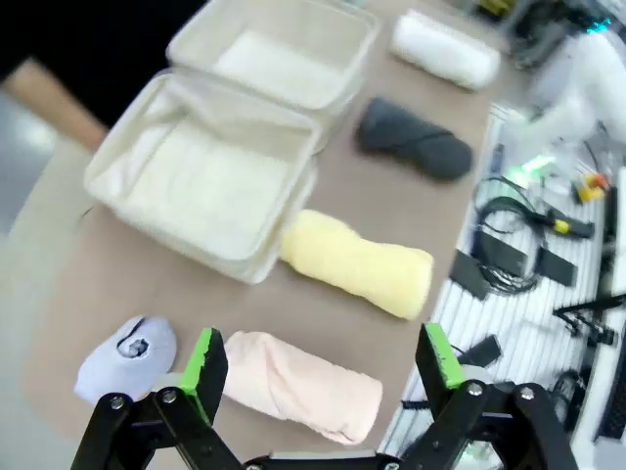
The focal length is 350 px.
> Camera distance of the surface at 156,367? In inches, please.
Looks like 17.2 in.
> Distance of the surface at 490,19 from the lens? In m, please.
About 1.885 m from the camera.
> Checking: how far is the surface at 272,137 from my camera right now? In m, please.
The camera is 0.517 m from the surface at 272,137.
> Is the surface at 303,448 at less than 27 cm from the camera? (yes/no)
No.
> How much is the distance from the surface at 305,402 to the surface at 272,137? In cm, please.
I'd say 37.7 cm.
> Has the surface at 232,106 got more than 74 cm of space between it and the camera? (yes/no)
No.
